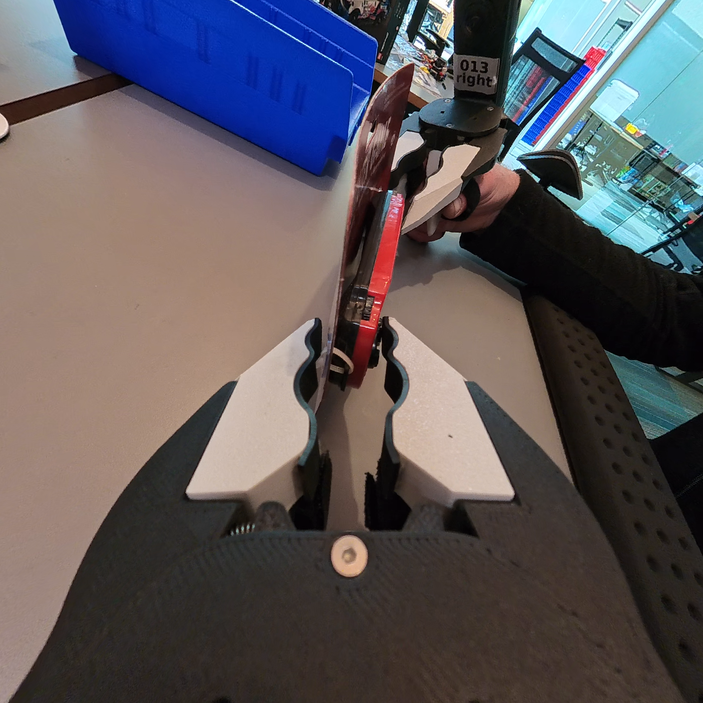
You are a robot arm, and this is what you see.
1. Estimate the distance that separates the surface at (303,372) and the surface at (42,224). (in cm) No need to be exact.
about 22 centimetres
2. Estimate the distance that separates the surface at (664,598) and the surface at (630,400). (in cm) No need to be exact.
about 232 centimetres
3. Estimate the distance that separates the surface at (170,122) and the surface at (617,638). (in cm) No need to be exact.
about 43 centimetres
4. Give me the depth of the surface at (170,122). (in cm) No need to be exact.
about 30 centimetres
